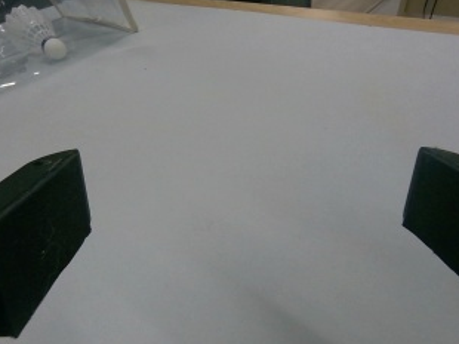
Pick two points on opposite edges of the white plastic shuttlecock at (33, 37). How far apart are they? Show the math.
Actual size ≈ 4.9 cm
Opposite edges: (23, 47), (50, 21)
Size in pixels = √((50 − 23)² + (47 − 21)²) = 37 px
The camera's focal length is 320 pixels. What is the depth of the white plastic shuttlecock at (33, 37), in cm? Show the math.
Distance from the camera = focal length × actual size / size in pixels = 320 × 4.9 / 37 = 42.4 cm
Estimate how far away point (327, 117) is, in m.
0.26
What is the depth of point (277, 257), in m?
0.17
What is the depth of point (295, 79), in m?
0.31
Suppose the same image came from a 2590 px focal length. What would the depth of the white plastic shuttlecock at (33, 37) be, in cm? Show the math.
Distance from the camera = focal length × actual size / size in pixels = 2590 × 4.9 / 37 = 343.0 cm
